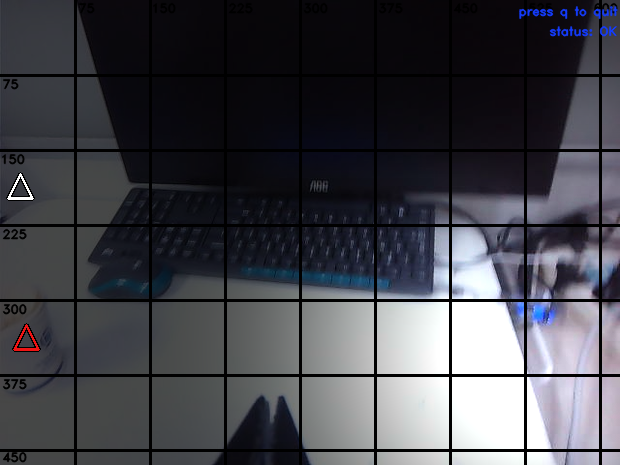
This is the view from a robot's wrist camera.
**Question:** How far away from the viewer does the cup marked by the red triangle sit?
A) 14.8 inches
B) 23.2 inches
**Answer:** A) 14.8 inches

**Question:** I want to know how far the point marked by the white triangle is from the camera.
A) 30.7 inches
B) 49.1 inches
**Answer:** A) 30.7 inches

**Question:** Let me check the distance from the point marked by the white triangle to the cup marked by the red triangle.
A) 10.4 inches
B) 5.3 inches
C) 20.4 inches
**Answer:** C) 20.4 inches

